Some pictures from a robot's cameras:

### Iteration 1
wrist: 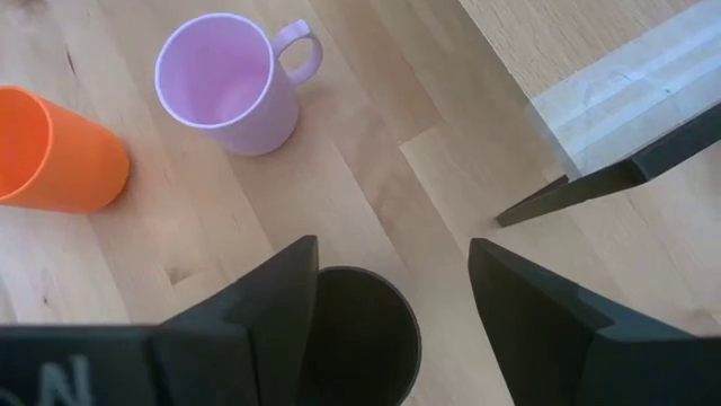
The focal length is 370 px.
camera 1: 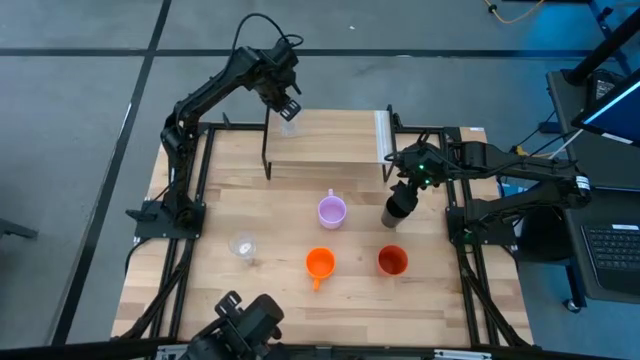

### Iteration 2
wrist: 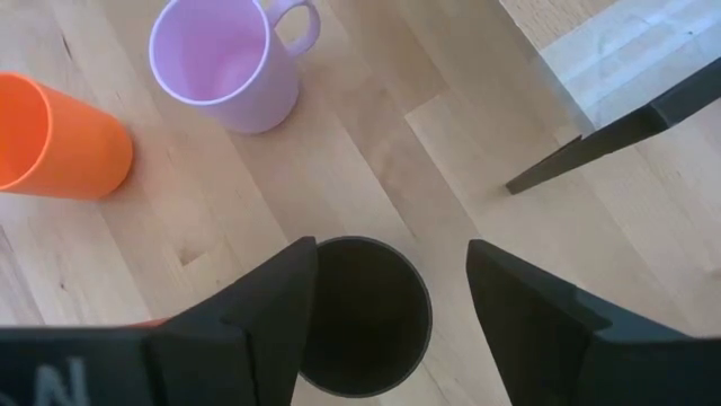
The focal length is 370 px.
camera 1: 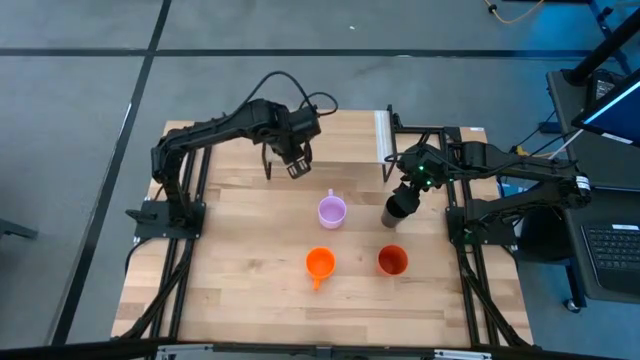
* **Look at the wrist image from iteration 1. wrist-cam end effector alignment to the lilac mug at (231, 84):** left by 12.6 cm; up by 4.2 cm
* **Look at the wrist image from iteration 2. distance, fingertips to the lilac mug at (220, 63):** 27.8 cm
